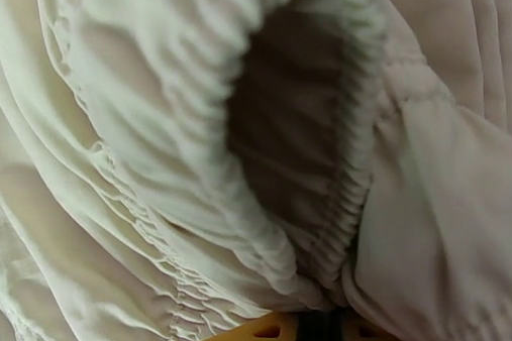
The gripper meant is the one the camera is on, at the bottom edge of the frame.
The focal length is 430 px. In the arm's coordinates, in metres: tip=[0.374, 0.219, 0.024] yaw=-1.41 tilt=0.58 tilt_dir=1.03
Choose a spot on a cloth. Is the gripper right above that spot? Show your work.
Cloth: at (218, 200)
Going straight down, the gripper lands at: (329, 322)
Offset right in the picture ≈ -0.008 m
Offset up in the picture ≈ 0.036 m
Picture right, in the arm's axes = (cos(yaw), sin(yaw)) = (cos(-1.41), sin(-1.41)) = (0.160, -0.987)
Picture up, in the arm's axes = (-sin(yaw), cos(yaw)) = (0.987, 0.160)
Move = offset right × picture right + offset up × picture up = -0.008 × (0.160, -0.987) + 0.036 × (0.987, 0.160) = (0.034, 0.014) m
New position = tip + move = (0.374, 0.219) + (0.034, 0.014) = (0.408, 0.233) m
Distance to move = √(0.034² + 0.014²) = 0.037 m
Lined up (within 0.02 m)? 0.037 ≥ 0.02, so no
